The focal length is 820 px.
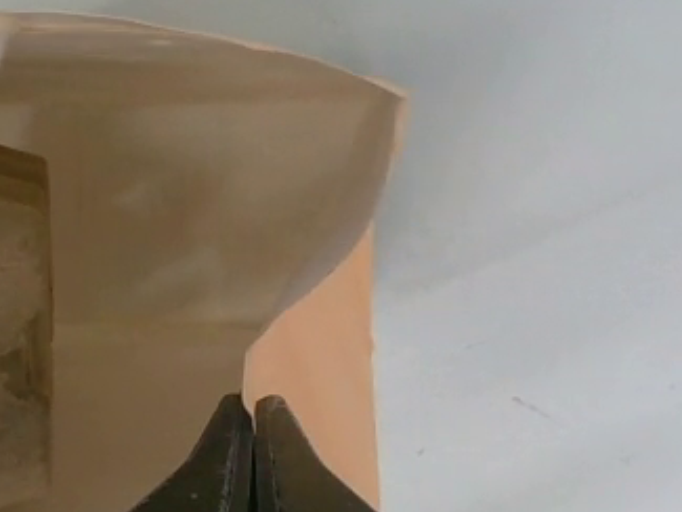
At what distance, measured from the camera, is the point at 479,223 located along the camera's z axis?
42.7cm

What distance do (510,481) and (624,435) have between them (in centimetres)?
6.8

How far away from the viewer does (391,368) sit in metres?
0.435

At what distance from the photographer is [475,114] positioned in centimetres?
41.6

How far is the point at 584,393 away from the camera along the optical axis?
0.454 metres

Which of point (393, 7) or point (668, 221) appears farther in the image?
point (668, 221)

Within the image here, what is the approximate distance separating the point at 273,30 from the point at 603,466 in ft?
0.971

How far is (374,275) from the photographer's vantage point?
0.424m

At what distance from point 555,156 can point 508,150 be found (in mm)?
24

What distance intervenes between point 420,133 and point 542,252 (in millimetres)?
90

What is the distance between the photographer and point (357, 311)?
1.397ft

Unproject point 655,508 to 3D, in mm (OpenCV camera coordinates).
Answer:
(179, 144, 476)

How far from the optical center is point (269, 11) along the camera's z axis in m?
0.392

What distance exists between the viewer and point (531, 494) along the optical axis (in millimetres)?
461

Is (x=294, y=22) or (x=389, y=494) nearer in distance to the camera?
(x=294, y=22)

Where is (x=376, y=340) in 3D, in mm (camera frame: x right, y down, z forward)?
(17, 44, 431)

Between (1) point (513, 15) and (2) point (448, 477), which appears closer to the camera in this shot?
(1) point (513, 15)

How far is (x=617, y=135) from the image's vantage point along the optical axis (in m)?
0.429

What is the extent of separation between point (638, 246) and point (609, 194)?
0.109 ft

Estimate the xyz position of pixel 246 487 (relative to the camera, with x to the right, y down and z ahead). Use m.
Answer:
(-0.012, 0.028, 0.097)

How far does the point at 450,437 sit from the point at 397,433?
2.9 cm
